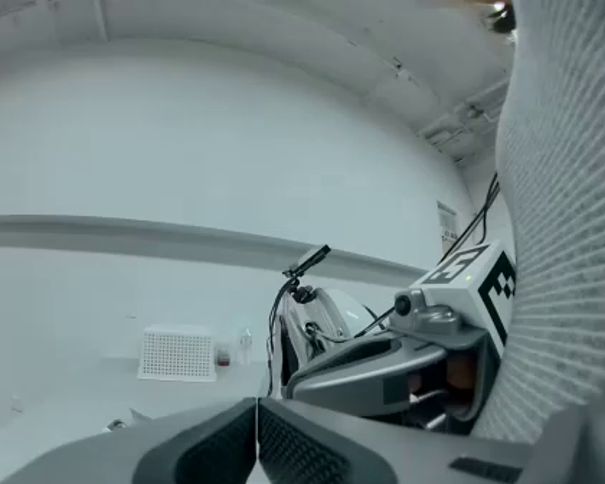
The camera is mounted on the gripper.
closer to viewer the spot at pixel <84, 283> vs the spot at pixel <180, 121>: spot at pixel <84, 283>
depth reading for the spot at pixel <84, 239> (m): 0.85
estimated depth of the spot at pixel <362, 131> (m): 1.95
closer to camera (the spot at pixel <239, 195> vs the spot at pixel <396, 247>): spot at pixel <239, 195>
depth at the spot at pixel <248, 187> (m): 1.25
